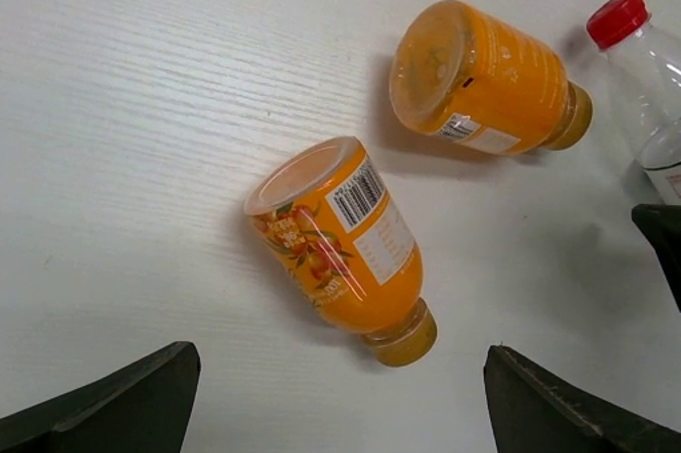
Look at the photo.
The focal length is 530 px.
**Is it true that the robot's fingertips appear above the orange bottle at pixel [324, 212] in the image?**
no

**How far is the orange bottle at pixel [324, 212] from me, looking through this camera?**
~219 millimeters

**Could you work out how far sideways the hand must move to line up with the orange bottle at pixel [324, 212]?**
9 millimeters left

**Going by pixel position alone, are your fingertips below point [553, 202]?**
yes

